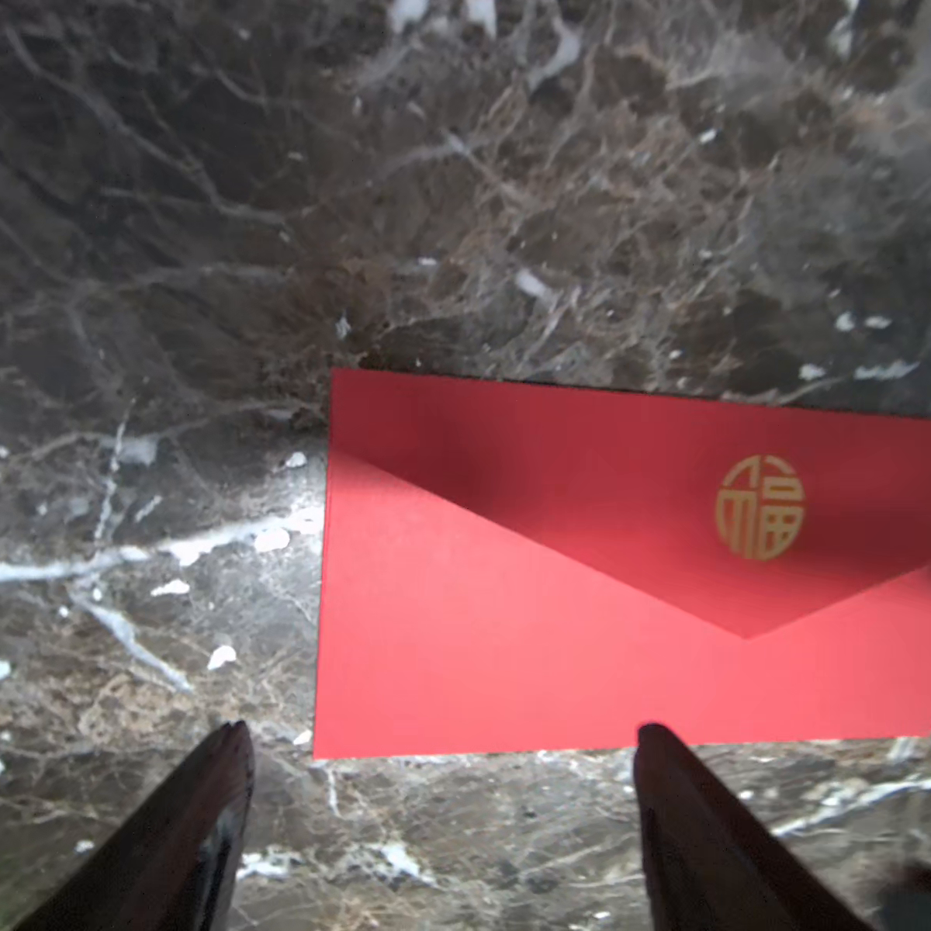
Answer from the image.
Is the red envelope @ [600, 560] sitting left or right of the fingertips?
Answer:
right
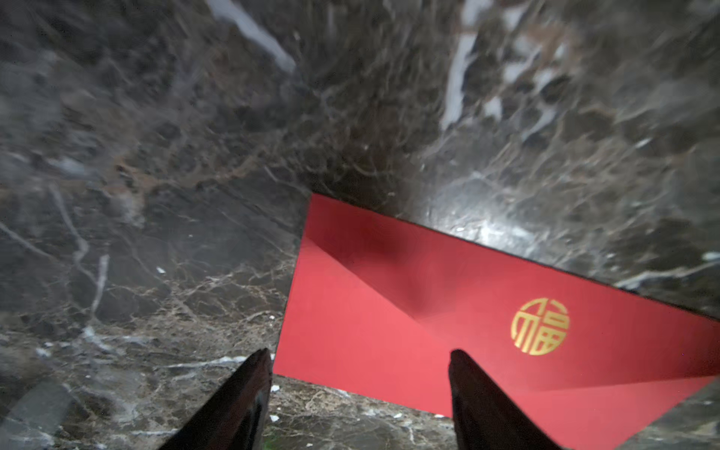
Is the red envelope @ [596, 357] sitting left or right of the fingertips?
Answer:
right
